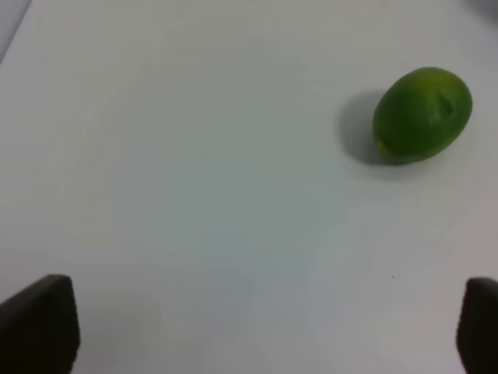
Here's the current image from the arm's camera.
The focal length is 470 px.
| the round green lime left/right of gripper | right |
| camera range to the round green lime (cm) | 35.8 |
